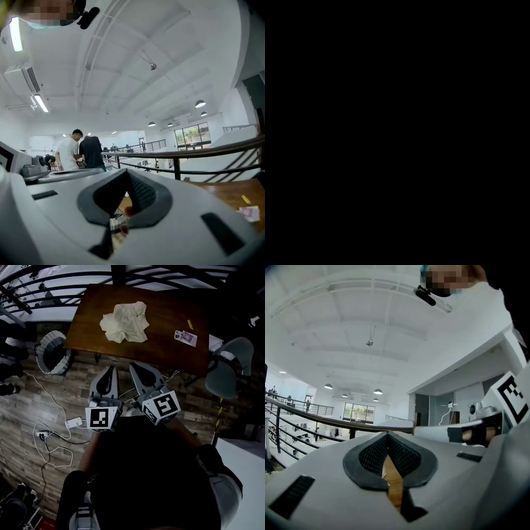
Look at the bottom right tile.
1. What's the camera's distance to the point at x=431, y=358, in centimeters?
202.9 cm.
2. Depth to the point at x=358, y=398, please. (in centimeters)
633.2 cm.
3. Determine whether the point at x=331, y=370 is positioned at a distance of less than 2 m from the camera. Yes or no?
No.
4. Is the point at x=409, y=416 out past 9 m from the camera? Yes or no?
No.
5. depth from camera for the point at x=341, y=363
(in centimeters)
349.7 cm.
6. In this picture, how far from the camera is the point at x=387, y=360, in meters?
3.455 m.
